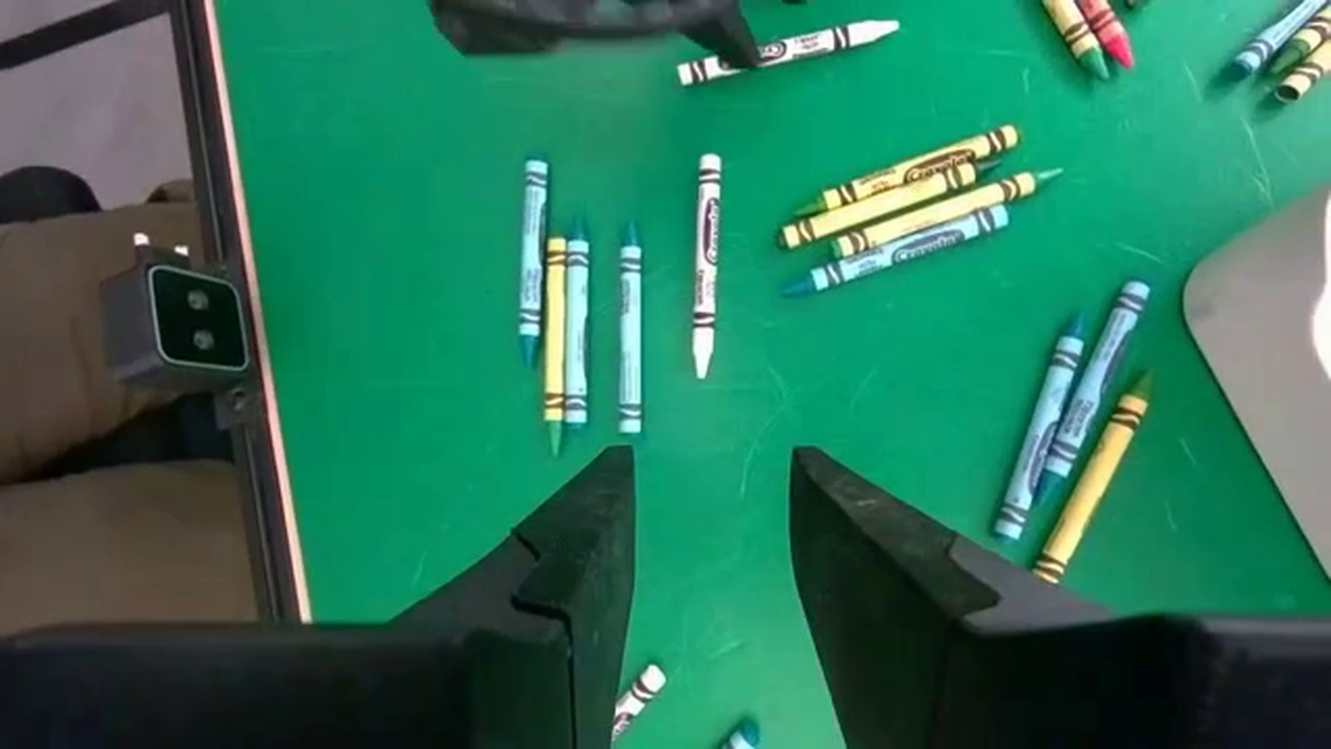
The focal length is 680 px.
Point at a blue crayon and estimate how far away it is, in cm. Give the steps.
Position in the image: (1009, 523)
Edge pixels: (1005, 537), (1079, 316)
Size in the image = sqrt((1079 - 1005)^2 + (537 - 316)^2) = 233 px
Actual size: about 8.7 cm
Depth = focal length * actual size / size in the image = 680 * 8.7 / 233 = 25.4 cm
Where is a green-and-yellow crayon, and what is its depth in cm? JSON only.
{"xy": [1130, 412], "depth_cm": 24.3}
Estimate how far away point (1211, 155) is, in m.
0.254
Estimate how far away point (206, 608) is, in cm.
29.9
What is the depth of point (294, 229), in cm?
31.8
